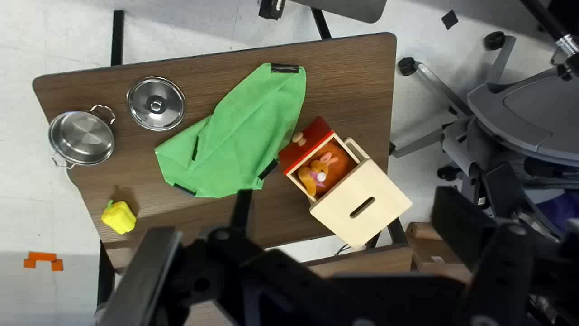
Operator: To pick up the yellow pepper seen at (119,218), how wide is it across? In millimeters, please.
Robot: I'd estimate 64 millimeters.
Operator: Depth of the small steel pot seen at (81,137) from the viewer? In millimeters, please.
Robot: I'd estimate 588 millimeters.
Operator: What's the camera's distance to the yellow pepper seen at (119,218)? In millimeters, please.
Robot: It's about 635 millimeters away.
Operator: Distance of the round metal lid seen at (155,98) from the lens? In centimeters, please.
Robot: It's about 58.0 centimeters away.
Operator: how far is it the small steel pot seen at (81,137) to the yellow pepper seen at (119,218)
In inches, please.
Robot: Straight line: 6.5 inches.
